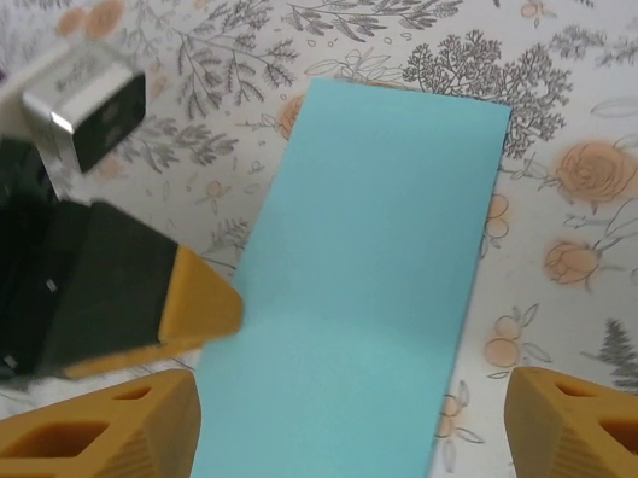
fingertips—the blue paper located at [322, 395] distance?
Answer: ~12.1 centimeters.
